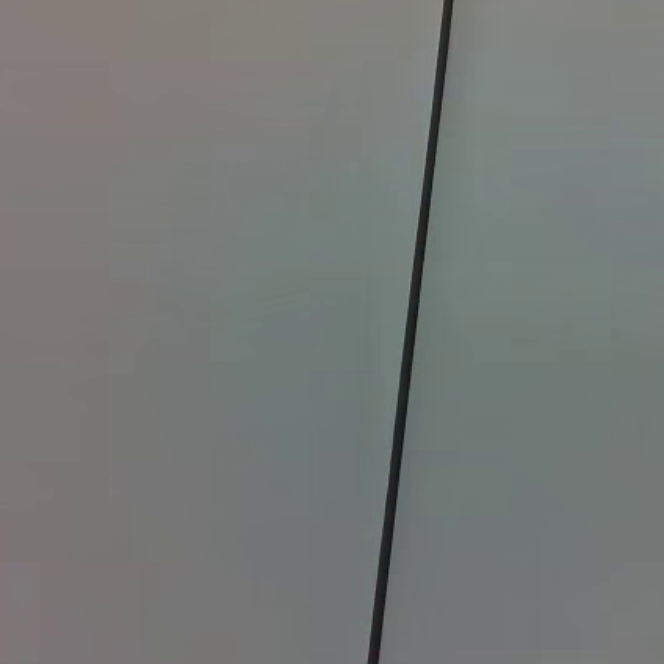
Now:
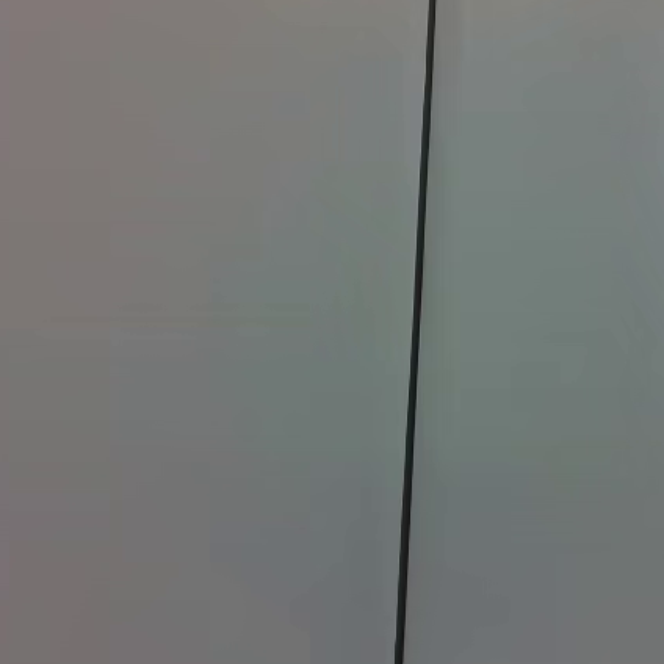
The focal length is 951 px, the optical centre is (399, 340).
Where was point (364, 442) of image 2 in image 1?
[360, 265]
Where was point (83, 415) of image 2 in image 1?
[10, 200]
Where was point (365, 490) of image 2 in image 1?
[358, 322]
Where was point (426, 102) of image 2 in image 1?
out of view
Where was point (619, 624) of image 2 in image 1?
[656, 496]
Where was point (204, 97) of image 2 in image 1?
out of view
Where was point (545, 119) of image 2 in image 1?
out of view
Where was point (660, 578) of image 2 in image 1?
out of view
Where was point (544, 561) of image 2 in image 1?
[569, 418]
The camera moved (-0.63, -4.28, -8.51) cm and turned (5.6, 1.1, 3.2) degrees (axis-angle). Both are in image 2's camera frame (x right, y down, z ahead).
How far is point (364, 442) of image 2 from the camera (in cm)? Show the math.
Same point in image 1: (360, 265)
Lens distortion: small
Without the rotation = (360, 265) rotated by (-5.6, -1.1, -3.2) degrees = (340, 361)
Disparity in y = 361 - 442 = -81 px
Pixels from centre = 361 - 340 = 21 px
Depth = (focal length · move down - pixels from centre · move ahead) / disparity = (951 · (-4.28) - 21 · (-8.51)) / (-81) = (-4070.28 - (-178.71)) / (-81) = -3891.57 / (-81) = 48.0 cm
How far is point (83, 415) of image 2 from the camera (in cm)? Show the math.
Same point in image 1: (10, 200)
Lens distortion: small
Without the rotation = (10, 200) rotated by (-5.6, -1.1, -3.2) degrees = (-13, 315)
Disparity in y = 315 - 415 = -100 px
Pixels from centre = 315 - 340 = -25 px
Depth = (focal length · move down - pixels from centre · move ahead) / disparity = (951 · (-4.28) - (-25) · (-8.51)) / (-100) = (-4070.28 - 212.75) / (-100) = -4283.03 / (-100) = 42.8 cm
